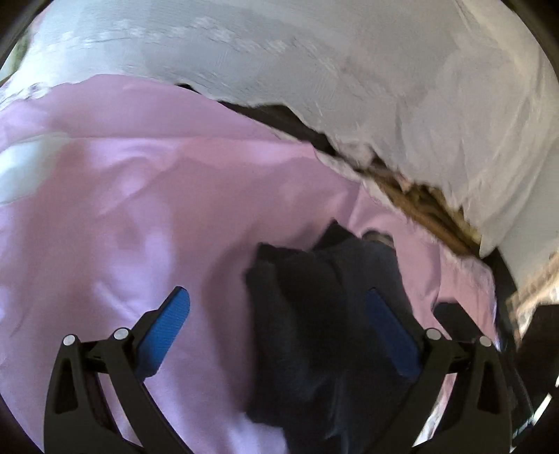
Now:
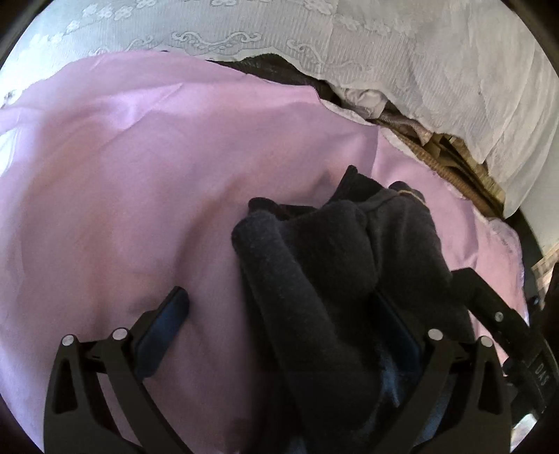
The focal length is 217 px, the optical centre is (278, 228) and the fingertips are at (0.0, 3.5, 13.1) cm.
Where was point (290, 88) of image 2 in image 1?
[293, 144]
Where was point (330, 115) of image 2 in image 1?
[324, 171]
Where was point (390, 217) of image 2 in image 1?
[358, 261]
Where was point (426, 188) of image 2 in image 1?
[396, 235]
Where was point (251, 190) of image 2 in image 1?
[257, 233]
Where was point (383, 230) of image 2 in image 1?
[350, 271]
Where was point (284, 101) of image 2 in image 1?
[287, 157]
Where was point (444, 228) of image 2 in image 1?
[408, 268]
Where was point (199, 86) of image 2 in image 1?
[221, 140]
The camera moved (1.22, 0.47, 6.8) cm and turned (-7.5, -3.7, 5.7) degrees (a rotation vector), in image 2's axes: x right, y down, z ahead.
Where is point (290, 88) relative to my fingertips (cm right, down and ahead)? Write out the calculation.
Match in image 1: (293, 144)
Lens distortion: too large to triangulate
Estimated depth ≈ 24.6 cm
Right of the camera ≈ 1.7 cm
Down from the camera ≈ -18.9 cm
Offset = (right, down, depth) - fingertips = (1.7, -18.9, 24.6) - (0.0, 3.5, 13.1) = (1.7, -22.4, 11.5) cm
Between the fingers? no
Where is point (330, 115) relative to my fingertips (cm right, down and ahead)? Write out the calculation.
Match in image 1: (324, 171)
Lens distortion: too large to triangulate
Estimated depth ≈ 26.4 cm
Right of the camera ≈ 7.3 cm
Down from the camera ≈ -15.7 cm
Offset = (right, down, depth) - fingertips = (7.3, -15.7, 26.4) - (0.0, 3.5, 13.1) = (7.3, -19.2, 13.3) cm
Between the fingers? no
